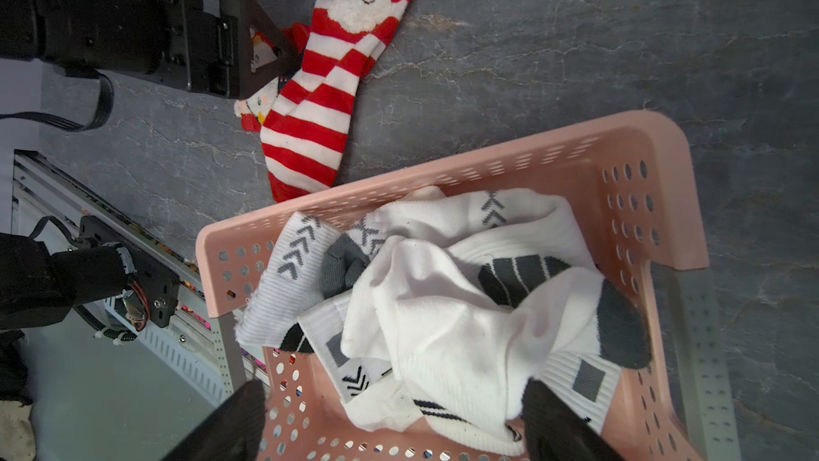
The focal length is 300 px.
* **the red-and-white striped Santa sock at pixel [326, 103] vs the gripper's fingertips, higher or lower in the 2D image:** higher
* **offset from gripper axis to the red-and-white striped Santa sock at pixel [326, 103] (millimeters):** left by 55 / up by 63
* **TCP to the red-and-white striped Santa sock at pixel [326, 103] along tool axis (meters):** 0.20
